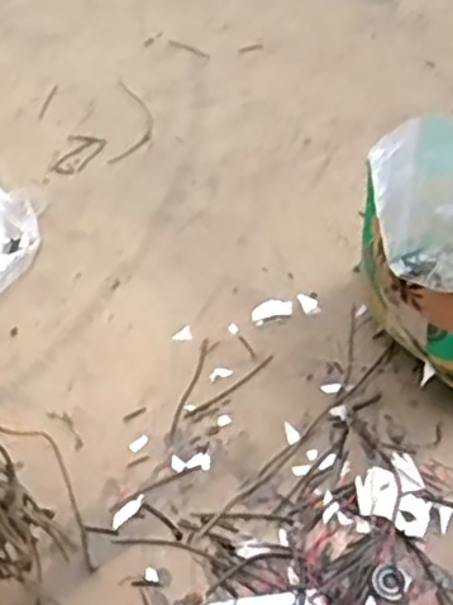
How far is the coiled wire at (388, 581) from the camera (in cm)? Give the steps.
Edges: (370, 579), (411, 579)
True size ≈ 4.1 cm
Size in the image = 411 − 370 = 41 px
Focal length ≈ 820 px
Distance = focal length × true size ÷ size in the image = 820 × 4.1 ÷ 41 = 82.0 cm
